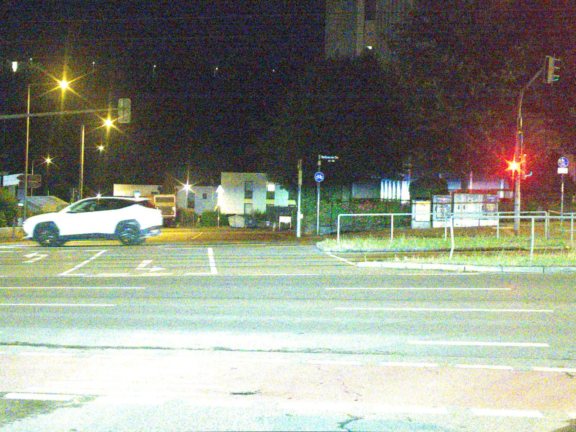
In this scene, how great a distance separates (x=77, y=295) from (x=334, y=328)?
18.8ft

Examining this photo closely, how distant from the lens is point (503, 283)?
69.7 ft

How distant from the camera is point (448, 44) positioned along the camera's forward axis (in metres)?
55.0

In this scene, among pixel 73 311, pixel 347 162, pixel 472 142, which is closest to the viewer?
pixel 73 311

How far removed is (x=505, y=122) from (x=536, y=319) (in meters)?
35.8

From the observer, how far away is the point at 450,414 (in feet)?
29.9

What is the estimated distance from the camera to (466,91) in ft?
173

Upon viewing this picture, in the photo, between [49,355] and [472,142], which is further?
[472,142]

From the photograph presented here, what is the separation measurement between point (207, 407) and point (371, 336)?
5187 mm

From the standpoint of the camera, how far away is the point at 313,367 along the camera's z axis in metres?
11.6

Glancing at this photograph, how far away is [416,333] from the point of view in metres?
14.4

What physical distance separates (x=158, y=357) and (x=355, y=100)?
47.5 meters

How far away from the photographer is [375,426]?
867 centimetres

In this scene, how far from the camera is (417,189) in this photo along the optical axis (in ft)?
208

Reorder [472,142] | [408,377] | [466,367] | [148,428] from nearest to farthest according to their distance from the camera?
[148,428]
[408,377]
[466,367]
[472,142]

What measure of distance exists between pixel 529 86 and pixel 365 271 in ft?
97.2

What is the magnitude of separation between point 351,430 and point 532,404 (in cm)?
194

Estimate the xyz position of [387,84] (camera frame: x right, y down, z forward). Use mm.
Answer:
(4764, -6267, 59124)

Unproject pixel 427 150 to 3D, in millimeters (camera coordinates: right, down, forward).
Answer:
(7133, -3329, 63325)

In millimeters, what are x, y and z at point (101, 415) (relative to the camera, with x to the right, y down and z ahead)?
(-1334, 1417, 8805)

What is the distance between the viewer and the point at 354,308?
17214mm

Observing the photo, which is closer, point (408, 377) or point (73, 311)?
point (408, 377)

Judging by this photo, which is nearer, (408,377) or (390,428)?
(390,428)
